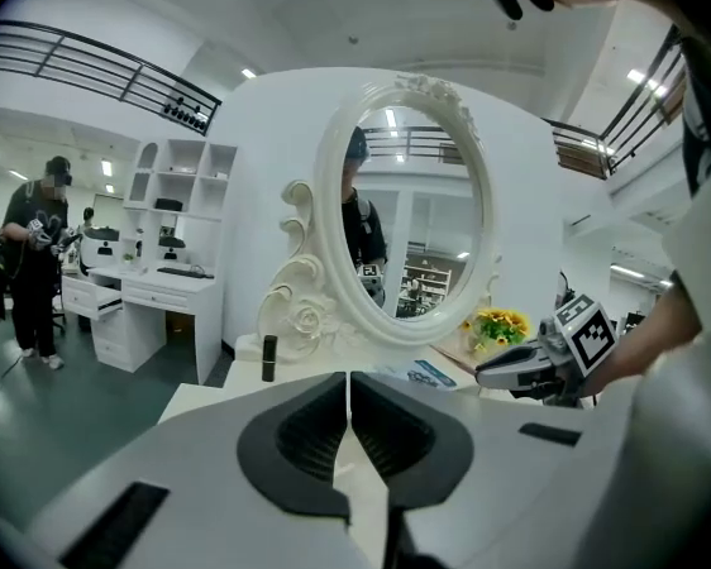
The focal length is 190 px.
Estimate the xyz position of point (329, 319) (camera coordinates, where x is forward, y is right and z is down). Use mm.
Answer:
(349, -48, 65)

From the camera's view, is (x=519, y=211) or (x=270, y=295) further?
(x=519, y=211)

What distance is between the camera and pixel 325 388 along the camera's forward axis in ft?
0.272

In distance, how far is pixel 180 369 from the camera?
1.119 m

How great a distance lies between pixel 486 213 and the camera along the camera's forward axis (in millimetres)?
499

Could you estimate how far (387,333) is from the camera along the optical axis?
0.389m

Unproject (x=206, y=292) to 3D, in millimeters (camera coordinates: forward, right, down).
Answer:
(1161, -1069, 63)

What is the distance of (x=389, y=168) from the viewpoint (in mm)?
2870

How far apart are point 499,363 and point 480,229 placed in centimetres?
43.5

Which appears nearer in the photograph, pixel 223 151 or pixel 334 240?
pixel 334 240

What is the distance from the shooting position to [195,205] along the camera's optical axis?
3.890ft

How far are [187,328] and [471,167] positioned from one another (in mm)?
2658

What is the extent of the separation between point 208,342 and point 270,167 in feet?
4.949

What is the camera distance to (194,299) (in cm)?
98.9

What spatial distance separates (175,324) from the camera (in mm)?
1562

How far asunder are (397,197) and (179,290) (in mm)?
2965

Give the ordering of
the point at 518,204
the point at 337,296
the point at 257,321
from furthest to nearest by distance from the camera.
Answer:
the point at 518,204
the point at 337,296
the point at 257,321

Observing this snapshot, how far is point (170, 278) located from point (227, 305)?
0.554m

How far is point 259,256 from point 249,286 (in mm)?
263

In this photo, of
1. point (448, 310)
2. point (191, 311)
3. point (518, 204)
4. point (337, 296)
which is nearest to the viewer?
point (337, 296)

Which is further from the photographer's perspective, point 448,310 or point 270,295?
point 448,310

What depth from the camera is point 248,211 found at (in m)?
1.416

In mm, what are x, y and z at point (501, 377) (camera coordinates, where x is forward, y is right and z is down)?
(205, 193, 122)
